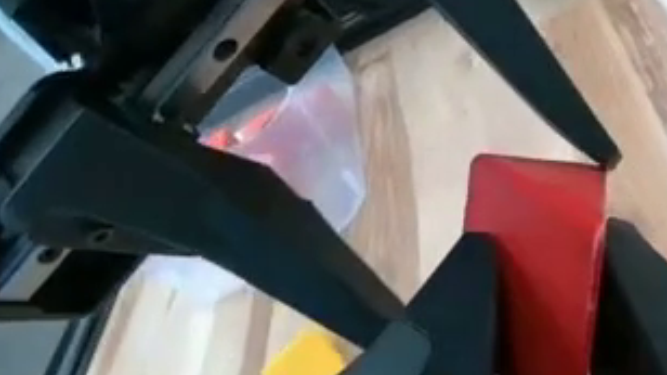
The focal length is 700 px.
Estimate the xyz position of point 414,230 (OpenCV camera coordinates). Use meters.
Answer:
(0.043, 0.022, 0.364)

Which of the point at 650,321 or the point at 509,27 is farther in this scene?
the point at 509,27

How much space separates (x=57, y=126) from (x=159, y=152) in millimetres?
21

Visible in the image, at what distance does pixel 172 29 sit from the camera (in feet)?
0.492

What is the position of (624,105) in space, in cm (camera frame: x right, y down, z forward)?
(14.4, -4.0, 32.8)

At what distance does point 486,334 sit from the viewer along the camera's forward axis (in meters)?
0.071

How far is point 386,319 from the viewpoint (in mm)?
127

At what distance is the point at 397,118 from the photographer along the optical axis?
0.449 m

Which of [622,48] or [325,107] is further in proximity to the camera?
[325,107]

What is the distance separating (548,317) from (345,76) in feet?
1.393

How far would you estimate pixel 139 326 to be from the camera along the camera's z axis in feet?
1.520

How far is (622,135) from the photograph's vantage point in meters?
0.316

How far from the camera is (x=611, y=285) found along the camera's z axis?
0.082 m

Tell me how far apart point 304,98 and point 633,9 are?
19.3cm

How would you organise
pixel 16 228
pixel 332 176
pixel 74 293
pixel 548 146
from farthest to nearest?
pixel 332 176
pixel 548 146
pixel 74 293
pixel 16 228

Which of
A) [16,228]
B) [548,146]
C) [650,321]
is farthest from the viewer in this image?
[548,146]

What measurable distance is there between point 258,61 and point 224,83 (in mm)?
14

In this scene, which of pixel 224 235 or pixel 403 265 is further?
pixel 403 265

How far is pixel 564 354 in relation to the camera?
86mm

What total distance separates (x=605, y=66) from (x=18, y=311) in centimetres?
29.9

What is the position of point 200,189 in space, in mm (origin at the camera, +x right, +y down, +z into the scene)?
(-24, 0, 137)

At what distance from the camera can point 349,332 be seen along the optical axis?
0.424 ft

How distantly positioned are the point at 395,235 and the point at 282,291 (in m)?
0.241
